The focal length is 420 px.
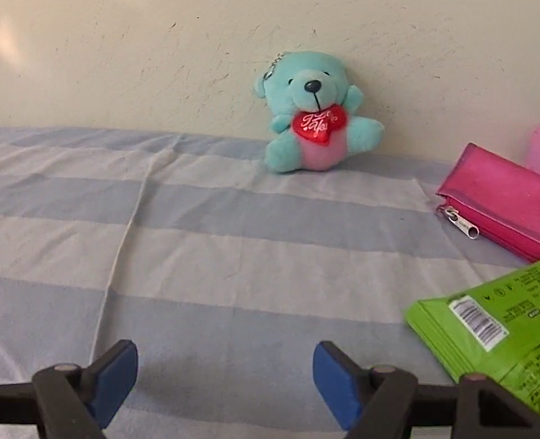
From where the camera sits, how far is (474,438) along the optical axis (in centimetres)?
6.3

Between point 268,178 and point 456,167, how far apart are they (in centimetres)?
14.9

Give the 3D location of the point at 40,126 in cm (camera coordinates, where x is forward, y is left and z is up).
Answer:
(39.0, 24.0, 10.4)

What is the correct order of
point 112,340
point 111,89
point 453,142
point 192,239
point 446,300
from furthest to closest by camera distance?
point 453,142 → point 111,89 → point 192,239 → point 446,300 → point 112,340

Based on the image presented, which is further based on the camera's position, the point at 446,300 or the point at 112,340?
the point at 446,300

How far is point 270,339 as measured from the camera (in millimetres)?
180

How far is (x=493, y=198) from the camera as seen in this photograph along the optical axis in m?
0.278

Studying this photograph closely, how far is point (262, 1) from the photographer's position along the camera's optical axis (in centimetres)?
33.6

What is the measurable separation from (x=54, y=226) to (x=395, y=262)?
0.687 ft

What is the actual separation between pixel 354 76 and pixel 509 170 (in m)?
0.166

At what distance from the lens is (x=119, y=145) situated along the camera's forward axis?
0.353 metres

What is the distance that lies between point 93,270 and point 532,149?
0.419m

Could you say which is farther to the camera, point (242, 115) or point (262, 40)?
point (242, 115)

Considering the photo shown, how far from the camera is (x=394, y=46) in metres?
0.356

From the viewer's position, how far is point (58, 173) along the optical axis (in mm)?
298

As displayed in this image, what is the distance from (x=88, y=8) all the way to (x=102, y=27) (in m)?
0.024

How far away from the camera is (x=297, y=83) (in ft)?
1.014

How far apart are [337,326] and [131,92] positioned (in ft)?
0.996

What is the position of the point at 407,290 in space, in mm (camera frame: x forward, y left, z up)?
(218, -76, -38)

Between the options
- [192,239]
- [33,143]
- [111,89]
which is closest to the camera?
[192,239]

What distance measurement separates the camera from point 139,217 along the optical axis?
0.253m

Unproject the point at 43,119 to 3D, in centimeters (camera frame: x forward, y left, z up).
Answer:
(38.7, 23.5, 11.1)
